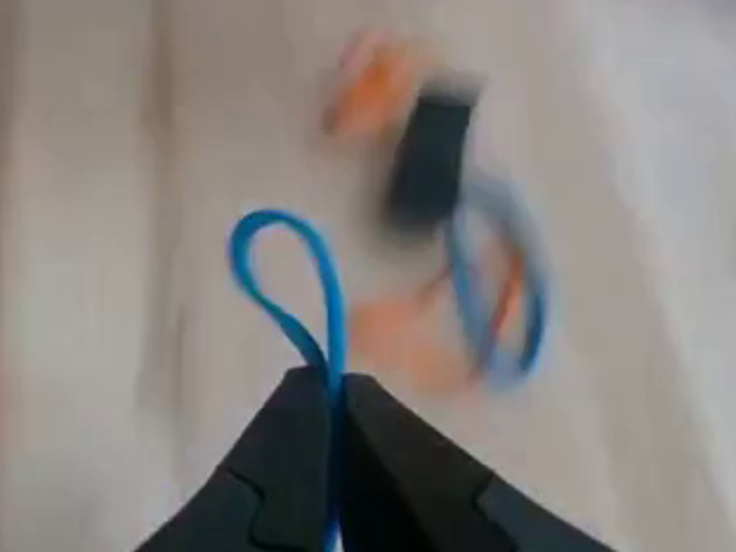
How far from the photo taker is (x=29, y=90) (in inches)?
8.27

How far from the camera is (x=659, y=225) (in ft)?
1.061

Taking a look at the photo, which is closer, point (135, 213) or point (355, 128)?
point (135, 213)

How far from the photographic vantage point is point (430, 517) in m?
0.067

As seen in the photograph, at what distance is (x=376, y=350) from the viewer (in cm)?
23.1

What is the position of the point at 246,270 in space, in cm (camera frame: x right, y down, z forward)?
(-3.6, -0.2, 21.9)

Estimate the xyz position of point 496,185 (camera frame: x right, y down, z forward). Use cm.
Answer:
(4.6, -3.3, 28.8)

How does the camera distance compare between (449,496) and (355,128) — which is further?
(355,128)

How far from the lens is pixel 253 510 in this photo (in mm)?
65

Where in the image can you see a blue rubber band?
(286, 291)

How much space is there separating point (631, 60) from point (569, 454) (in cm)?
20.2

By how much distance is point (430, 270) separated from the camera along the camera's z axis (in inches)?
10.05

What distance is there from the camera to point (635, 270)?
0.305 metres

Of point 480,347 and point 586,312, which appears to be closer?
point 480,347

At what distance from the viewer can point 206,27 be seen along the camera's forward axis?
0.828ft

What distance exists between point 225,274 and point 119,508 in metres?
0.071

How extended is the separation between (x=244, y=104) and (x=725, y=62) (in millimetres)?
276

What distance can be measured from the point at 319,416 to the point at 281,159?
167mm
